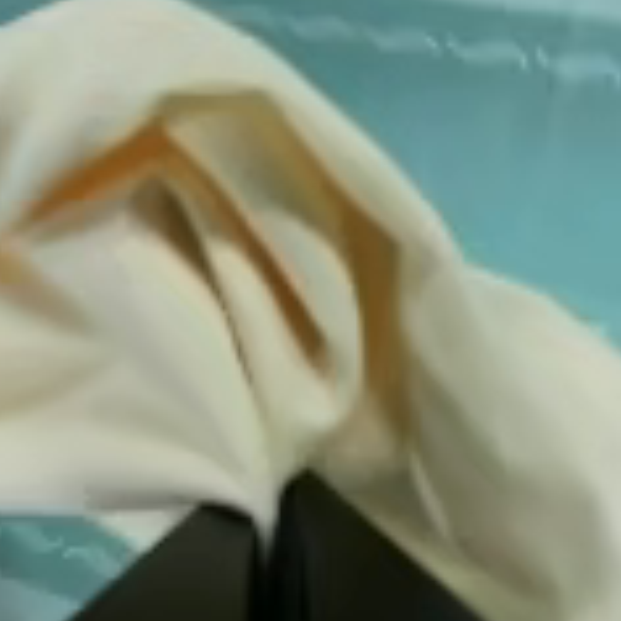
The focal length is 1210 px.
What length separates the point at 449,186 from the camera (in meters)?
0.459

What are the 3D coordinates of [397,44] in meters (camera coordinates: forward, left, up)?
(0.470, -0.034, 0.104)

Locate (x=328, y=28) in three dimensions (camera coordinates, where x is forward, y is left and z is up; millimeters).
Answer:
(480, -7, 113)

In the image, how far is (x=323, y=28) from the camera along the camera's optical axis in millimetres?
481

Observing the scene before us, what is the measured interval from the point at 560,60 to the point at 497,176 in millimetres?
49

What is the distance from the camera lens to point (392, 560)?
15.6cm

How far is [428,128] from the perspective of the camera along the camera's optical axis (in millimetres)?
463

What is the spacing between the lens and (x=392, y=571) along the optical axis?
15.2 cm

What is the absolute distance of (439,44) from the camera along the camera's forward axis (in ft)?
1.526

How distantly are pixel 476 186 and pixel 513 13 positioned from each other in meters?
0.068

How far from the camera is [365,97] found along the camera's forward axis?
18.59 inches

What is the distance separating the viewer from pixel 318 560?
15.7 cm

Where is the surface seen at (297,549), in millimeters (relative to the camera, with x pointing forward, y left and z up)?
(166, 2, -33)

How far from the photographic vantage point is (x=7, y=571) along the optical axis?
20.09 inches
